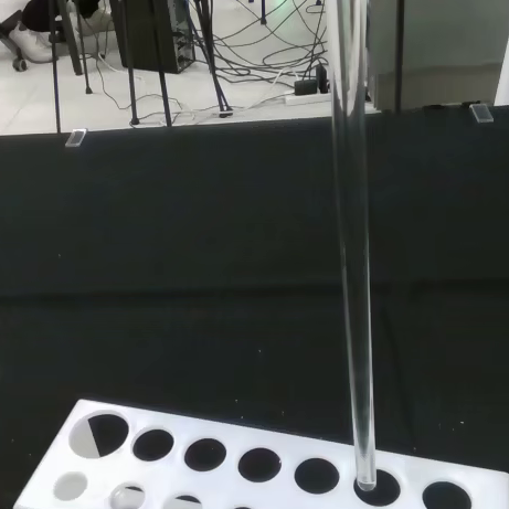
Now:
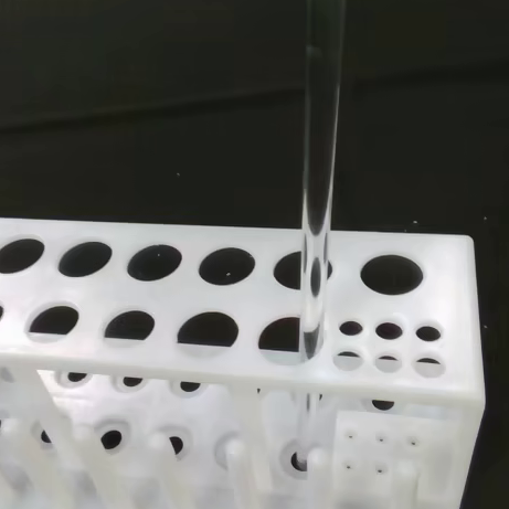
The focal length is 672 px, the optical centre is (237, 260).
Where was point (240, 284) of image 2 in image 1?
[328, 494]
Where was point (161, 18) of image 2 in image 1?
[248, 200]
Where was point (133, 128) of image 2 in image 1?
[222, 303]
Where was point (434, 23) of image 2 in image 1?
[483, 230]
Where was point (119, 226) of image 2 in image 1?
[231, 427]
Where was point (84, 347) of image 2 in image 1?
out of view
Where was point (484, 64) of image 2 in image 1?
out of view
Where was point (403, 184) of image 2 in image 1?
[452, 384]
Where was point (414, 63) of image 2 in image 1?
[464, 267]
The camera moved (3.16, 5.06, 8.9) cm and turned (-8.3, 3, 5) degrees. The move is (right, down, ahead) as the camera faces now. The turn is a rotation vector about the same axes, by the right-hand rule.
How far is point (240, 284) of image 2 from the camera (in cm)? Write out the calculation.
In image 1: (328, 494)
Lens distortion: small
Without the rotation = (328, 494) rotated by (8.3, -3, -5) degrees = (305, 382)
Shift in y = 382 - 284 = 98 px
Pixels from centre = 382 - 260 = 122 px
Depth = (focal length * move down - pixels from centre * move ahead) / shift = (672 * 5.06 - 122 * 8.9) / 98 = (3400.32 - 1085.8) / 98 = 2314.52 / 98 = 23.6 cm
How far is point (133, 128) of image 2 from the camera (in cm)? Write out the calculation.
In image 1: (222, 303)
Lens distortion: small
Without the rotation = (222, 303) rotated by (8.3, -3, -5) degrees = (186, 208)
Shift in y = 208 - 128 = 80 px
Pixels from centre = 208 - 260 = -52 px
Depth = (focal length * move down - pixels from centre * move ahead) / shift = (672 * 5.06 - (-52) * 8.9) / 80 = (3400.32 - (-462.8)) / 80 = 3863.12 / 80 = 48.3 cm
